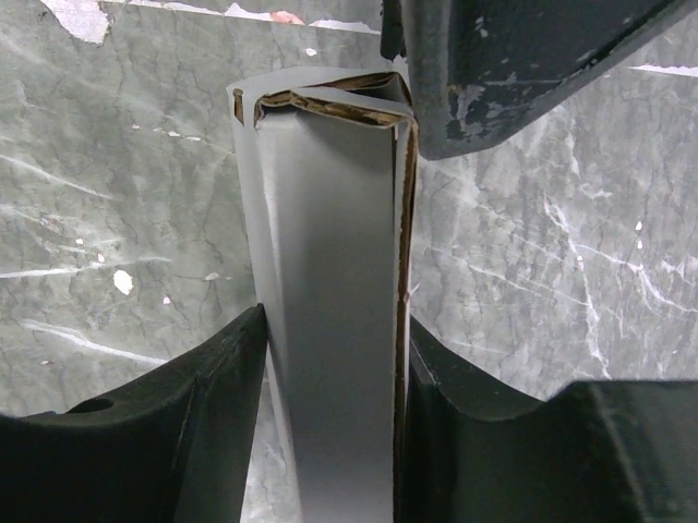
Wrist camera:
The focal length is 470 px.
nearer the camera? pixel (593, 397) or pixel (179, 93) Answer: Pixel (593, 397)
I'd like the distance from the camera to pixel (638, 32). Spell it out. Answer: Five centimetres
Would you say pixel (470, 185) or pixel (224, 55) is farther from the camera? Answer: Pixel (470, 185)
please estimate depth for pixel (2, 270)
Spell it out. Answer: Fourteen centimetres
